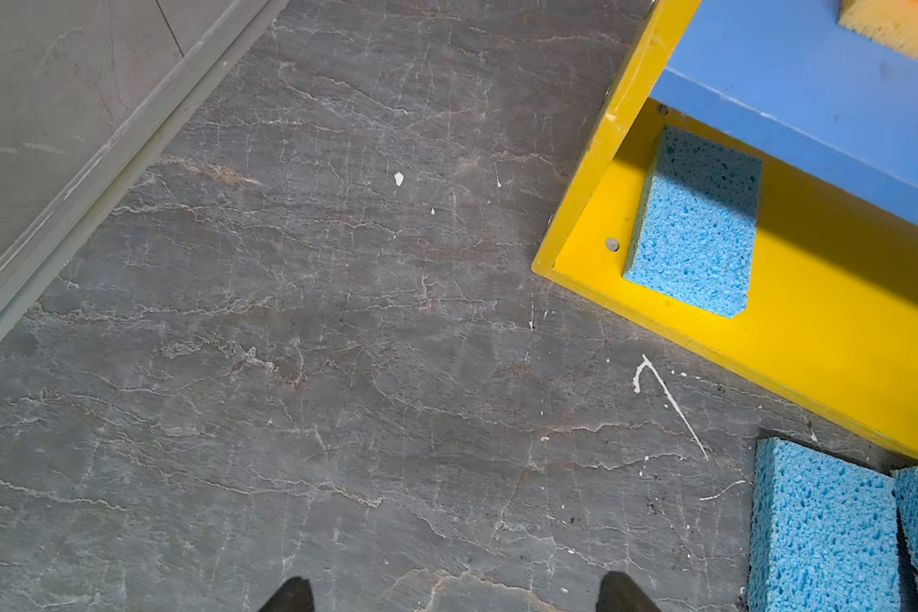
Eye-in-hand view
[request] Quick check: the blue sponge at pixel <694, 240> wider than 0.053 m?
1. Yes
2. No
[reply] 1.
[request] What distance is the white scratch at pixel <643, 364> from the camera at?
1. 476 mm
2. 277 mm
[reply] 2.
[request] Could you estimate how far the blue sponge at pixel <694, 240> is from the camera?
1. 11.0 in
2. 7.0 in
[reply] 1.
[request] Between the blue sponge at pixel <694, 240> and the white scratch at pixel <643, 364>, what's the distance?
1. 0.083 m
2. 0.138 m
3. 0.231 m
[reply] 1.
